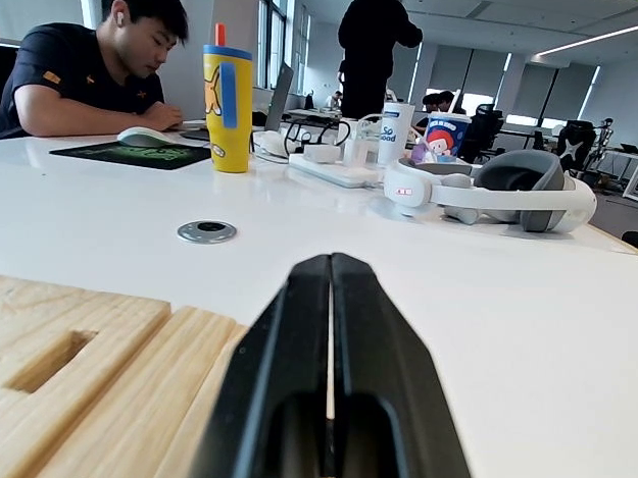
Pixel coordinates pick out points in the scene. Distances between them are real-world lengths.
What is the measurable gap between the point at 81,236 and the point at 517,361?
0.366 m

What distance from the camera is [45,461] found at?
0.318ft

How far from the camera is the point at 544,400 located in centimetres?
16.7

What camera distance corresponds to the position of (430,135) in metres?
0.712

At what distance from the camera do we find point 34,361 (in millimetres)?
129

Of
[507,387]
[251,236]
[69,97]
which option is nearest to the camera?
[507,387]

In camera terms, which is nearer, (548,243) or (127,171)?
(548,243)

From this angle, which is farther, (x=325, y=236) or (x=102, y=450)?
(x=325, y=236)

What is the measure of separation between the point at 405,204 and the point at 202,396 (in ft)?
1.246

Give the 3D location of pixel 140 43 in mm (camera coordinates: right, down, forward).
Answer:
(-524, -573, 940)

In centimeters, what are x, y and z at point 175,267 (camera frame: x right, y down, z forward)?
(-11.9, 2.4, 25.7)

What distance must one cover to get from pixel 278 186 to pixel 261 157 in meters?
0.286

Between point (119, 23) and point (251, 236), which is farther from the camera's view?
point (119, 23)

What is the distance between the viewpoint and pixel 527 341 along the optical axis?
8.43 inches

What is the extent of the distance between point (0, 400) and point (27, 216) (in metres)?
0.284

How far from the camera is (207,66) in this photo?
1.748ft

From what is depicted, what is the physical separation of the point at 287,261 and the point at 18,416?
0.202m

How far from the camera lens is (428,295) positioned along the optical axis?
259 millimetres

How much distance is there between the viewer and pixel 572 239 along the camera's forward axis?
0.446m

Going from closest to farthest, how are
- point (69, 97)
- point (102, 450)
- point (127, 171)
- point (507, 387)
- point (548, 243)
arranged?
1. point (102, 450)
2. point (507, 387)
3. point (548, 243)
4. point (127, 171)
5. point (69, 97)

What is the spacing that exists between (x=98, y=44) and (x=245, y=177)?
778 mm

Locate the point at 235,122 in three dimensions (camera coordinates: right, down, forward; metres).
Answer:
(-0.149, -0.207, 0.565)

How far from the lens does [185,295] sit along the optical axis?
22.2 centimetres
